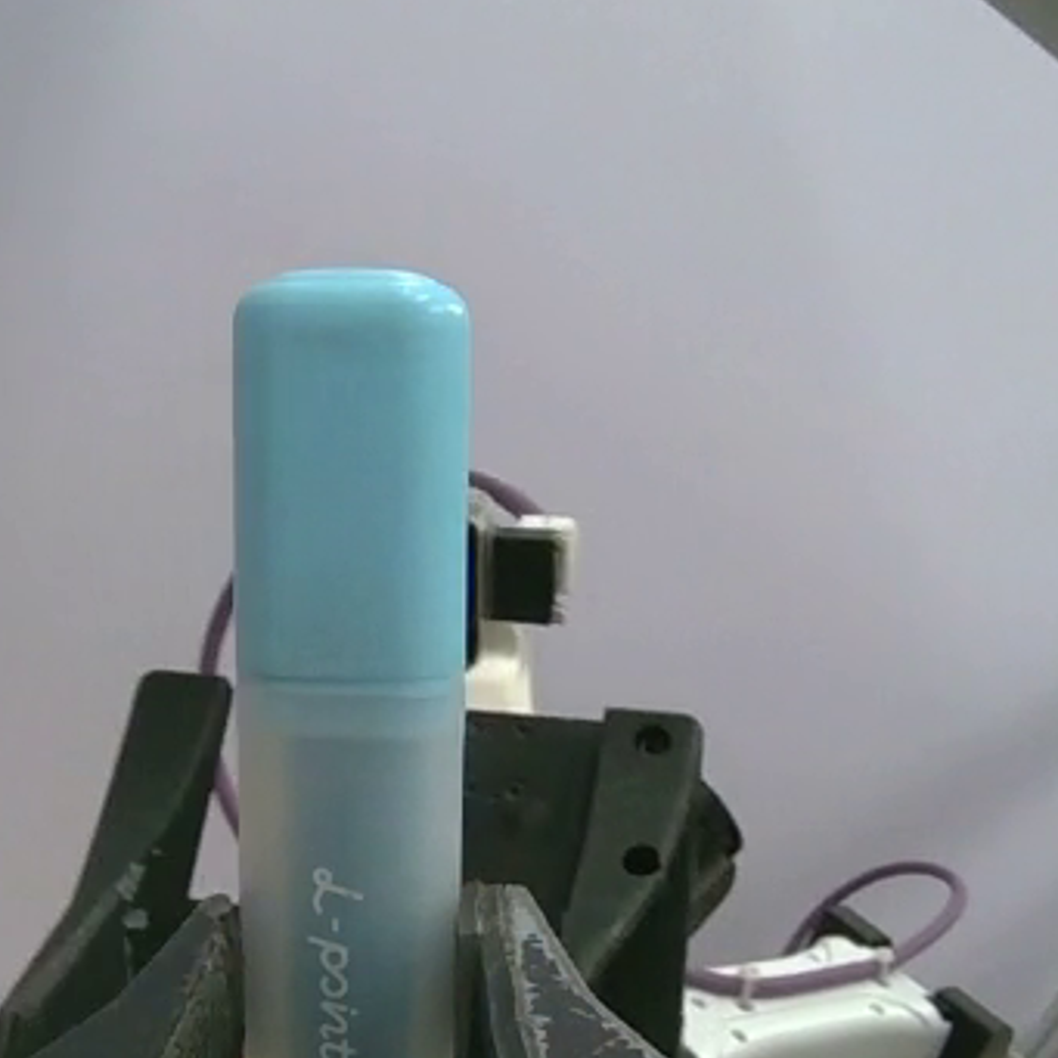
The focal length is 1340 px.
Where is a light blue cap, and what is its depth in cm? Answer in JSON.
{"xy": [345, 333], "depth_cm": 12.6}
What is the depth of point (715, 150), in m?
0.806
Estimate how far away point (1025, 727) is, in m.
0.826
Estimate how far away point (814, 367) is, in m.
0.813
